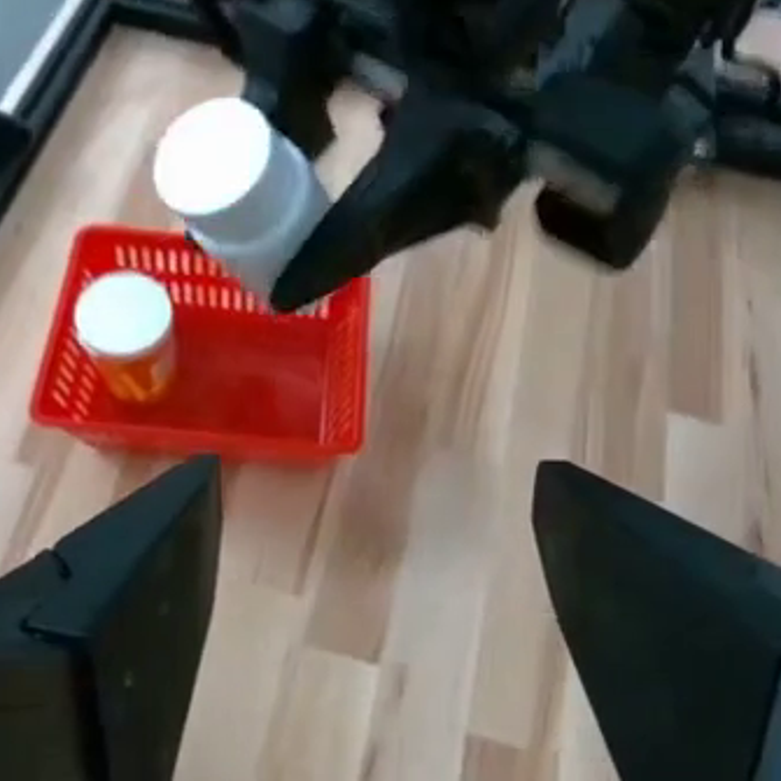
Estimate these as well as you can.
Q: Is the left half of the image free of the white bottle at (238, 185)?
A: no
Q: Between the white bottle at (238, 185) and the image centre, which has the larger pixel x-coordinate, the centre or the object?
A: the centre
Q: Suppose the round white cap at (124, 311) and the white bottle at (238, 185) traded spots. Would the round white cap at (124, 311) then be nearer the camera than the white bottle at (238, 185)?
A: yes
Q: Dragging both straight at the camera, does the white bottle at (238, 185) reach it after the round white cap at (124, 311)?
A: no
